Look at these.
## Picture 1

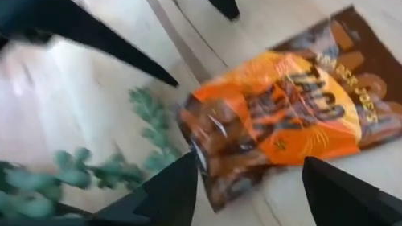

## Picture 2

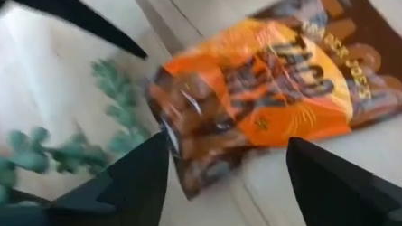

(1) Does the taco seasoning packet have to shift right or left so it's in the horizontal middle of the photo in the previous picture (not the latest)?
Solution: left
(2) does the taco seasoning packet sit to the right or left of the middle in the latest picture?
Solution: right
